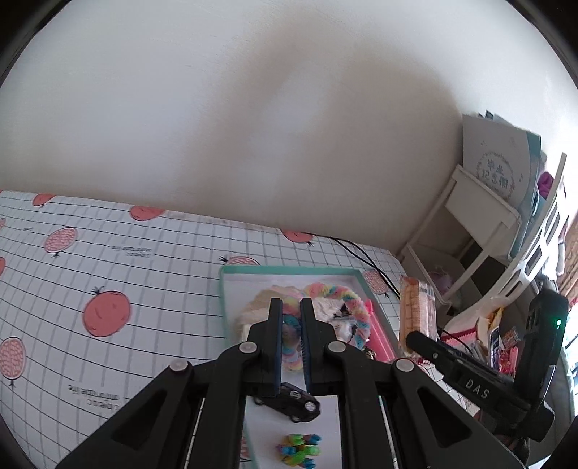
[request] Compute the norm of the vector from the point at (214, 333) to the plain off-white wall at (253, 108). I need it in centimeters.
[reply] Around 34.8 cm.
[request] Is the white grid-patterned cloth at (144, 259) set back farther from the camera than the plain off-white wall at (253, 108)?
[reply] nope
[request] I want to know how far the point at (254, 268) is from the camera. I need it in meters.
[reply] Close to 0.296 m.
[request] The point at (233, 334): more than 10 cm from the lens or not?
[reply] yep
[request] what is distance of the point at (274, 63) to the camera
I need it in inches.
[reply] The depth is 10.6 in.
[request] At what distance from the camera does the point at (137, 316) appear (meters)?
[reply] It's 0.208 m away.
